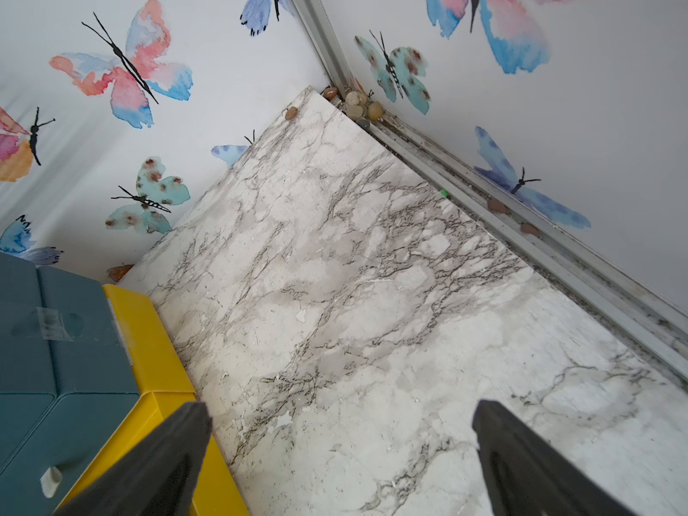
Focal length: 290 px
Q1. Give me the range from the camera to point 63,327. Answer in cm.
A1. 29.7cm

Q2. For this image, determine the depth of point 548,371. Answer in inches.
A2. 9.6in

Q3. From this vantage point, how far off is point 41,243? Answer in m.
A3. 0.442m

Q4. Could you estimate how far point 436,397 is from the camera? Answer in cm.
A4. 26.9cm

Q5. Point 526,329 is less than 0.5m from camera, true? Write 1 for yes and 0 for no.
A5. 1

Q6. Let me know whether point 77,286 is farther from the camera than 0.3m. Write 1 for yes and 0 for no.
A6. 1

